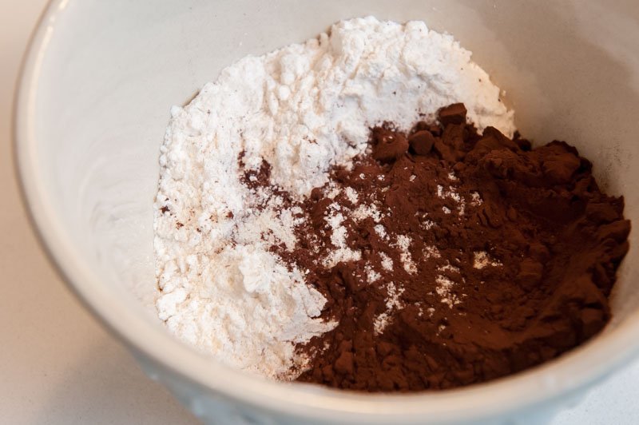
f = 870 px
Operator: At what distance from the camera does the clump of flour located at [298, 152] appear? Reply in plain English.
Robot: The camera is 262 mm from the clump of flour located at [298, 152].
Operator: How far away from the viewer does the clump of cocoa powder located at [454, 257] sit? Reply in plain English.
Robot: Roughly 245 mm from the viewpoint.
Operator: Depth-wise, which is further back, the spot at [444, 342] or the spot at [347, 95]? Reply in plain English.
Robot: the spot at [347, 95]
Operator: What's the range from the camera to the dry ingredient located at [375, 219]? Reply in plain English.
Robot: Maybe 251 mm.
